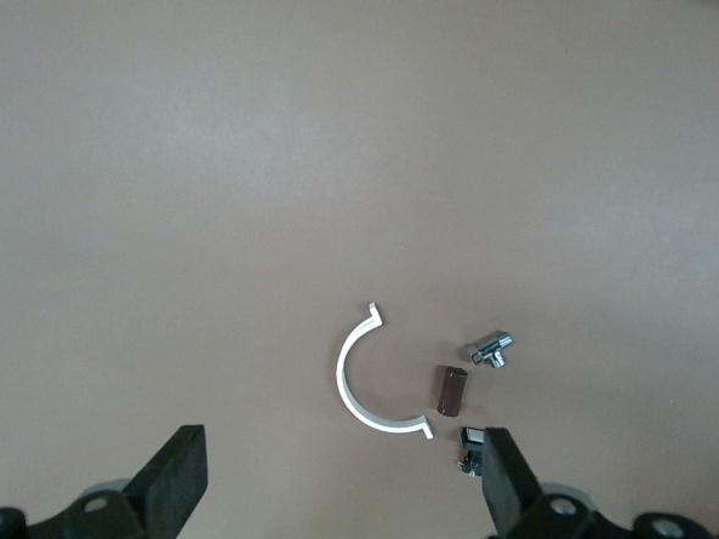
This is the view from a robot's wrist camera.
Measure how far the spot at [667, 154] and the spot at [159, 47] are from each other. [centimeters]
66.7 centimeters
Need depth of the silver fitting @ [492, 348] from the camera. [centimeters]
61.3 centimeters
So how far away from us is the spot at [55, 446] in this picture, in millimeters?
688 millimeters
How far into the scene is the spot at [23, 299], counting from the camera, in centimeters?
66.4 centimeters
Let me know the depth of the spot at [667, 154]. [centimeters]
58.9 centimeters
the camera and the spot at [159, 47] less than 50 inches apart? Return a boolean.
True
